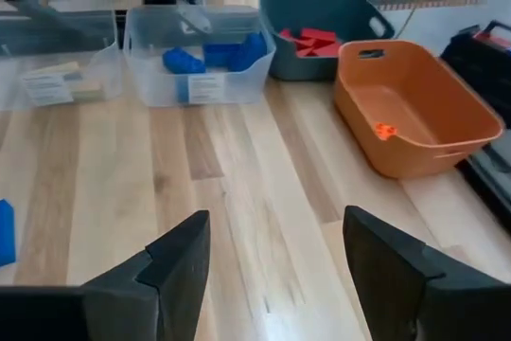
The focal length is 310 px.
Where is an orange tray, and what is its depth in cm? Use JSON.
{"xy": [419, 118], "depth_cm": 46.8}
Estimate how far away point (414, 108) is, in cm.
47.7
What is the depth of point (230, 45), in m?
0.502
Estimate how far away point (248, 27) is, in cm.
49.1
